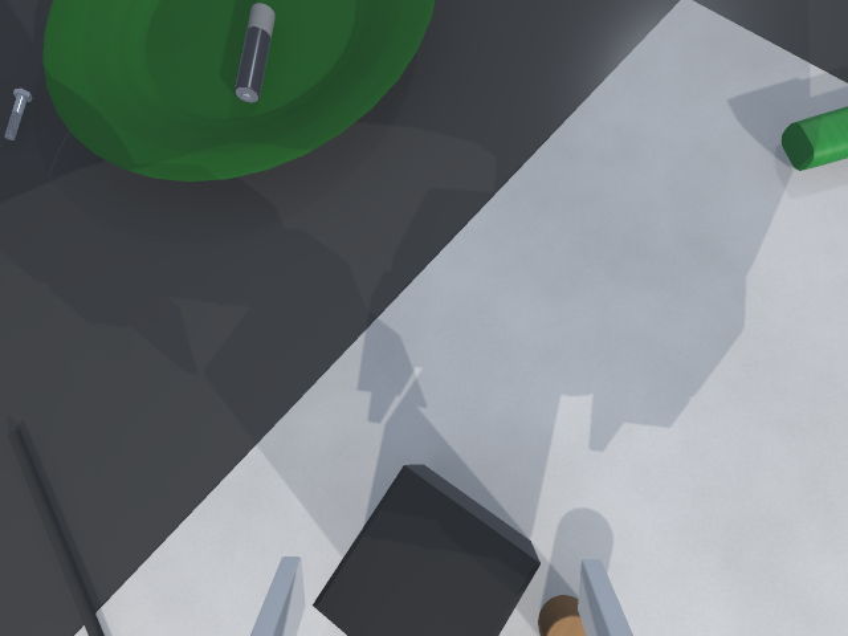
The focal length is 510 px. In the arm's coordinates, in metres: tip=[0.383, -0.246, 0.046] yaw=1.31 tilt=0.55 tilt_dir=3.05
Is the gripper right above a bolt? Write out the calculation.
Bolt: pixel (17, 111)
Going straight down, the gripper lands at: (453, 553)
Gap right in the picture ≈ -0.203 m
Gap up in the picture ≈ 0.188 m
Picture right, in the arm's axes = (cos(yaw), sin(yaw)) = (cos(1.31), sin(1.31)) = (0.258, 0.966)
Picture up, in the arm's axes = (-sin(yaw), cos(yaw)) = (-0.966, 0.258)
Move = gap right * picture right + gap up * picture up = -0.203 * (0.258, 0.966) + 0.188 * (-0.966, 0.258) = (-0.234, -0.148) m
New position = tip + move = (0.383, -0.246) + (-0.234, -0.148) = (0.149, -0.394) m
Distance to move = sqrt((-0.234)^2 + (-0.148)^2) = 0.277 m
Lined up (within 0.02 m)? 0.277 >= 0.02, so no
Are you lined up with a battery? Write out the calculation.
Battery: pixel (255, 53)
Going straight down, the gripper lands at: (453, 553)
Gap right in the picture ≈ -0.082 m
Gap up in the picture ≈ 0.198 m
Picture right, in the arm's axes = (cos(yaw), sin(yaw)) = (cos(1.31), sin(1.31)) = (0.258, 0.966)
Picture up, in the arm's axes = (-sin(yaw), cos(yaw)) = (-0.966, 0.258)
Move = gap right * picture right + gap up * picture up = -0.082 * (0.258, 0.966) + 0.198 * (-0.966, 0.258) = (-0.212, -0.028) m
New position = tip + move = (0.383, -0.246) + (-0.212, -0.028) = (0.171, -0.274) m
Distance to move = sqrt((-0.212)^2 + (-0.028)^2) = 0.214 m
Lined up (within 0.02 m)? 0.214 >= 0.02, so no
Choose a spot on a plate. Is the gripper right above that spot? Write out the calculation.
Plate: pixel (184, 72)
Going straight down, the gripper lands at: (453, 553)
Gap right in the picture ≈ -0.121 m
Gap up in the picture ≈ 0.201 m
Picture right, in the arm's axes = (cos(yaw), sin(yaw)) = (cos(1.31), sin(1.31)) = (0.258, 0.966)
Picture up, in the arm's axes = (-sin(yaw), cos(yaw)) = (-0.966, 0.258)
Move = gap right * picture right + gap up * picture up = -0.121 * (0.258, 0.966) + 0.201 * (-0.966, 0.258) = (-0.225, -0.065) m
New position = tip + move = (0.383, -0.246) + (-0.225, -0.065) = (0.158, -0.311) m
Distance to move = sqrt((-0.225)^2 + (-0.065)^2) = 0.234 m
Lined up (within 0.02 m)? 0.234 >= 0.02, so no
